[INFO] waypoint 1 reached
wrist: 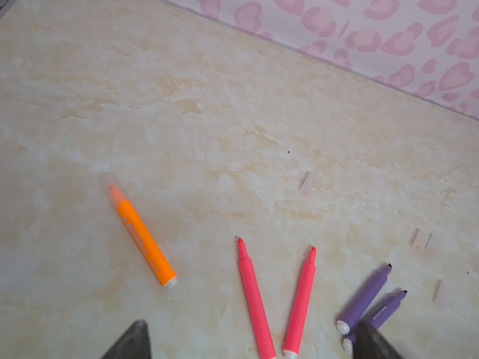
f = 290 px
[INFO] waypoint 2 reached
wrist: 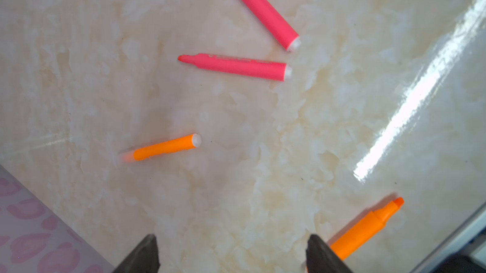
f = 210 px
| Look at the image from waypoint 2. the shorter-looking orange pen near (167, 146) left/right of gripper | Left. |
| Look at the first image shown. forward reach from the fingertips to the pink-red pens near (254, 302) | 154 mm. |
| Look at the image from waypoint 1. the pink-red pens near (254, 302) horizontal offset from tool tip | 9 mm to the right. |
